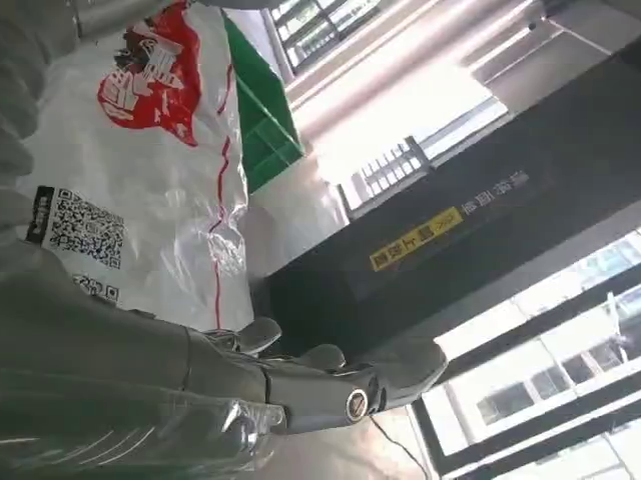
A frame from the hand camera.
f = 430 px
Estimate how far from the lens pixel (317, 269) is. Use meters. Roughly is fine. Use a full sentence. From the lens, pixel (317, 269) is about 0.45 m away.
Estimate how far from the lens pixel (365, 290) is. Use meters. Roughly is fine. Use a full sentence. From the lens, pixel (365, 290) is about 0.40 m away.
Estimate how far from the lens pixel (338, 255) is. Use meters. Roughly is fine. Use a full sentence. From the lens, pixel (338, 255) is about 0.44 m away.
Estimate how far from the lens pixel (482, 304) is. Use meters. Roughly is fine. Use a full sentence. From the lens, pixel (482, 304) is about 0.35 m away.
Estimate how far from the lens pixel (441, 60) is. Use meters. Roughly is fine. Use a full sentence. From the lens, pixel (441, 60) is about 3.61 m away.
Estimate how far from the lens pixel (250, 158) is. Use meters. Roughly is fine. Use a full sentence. From the lens, pixel (250, 158) is about 0.60 m away.
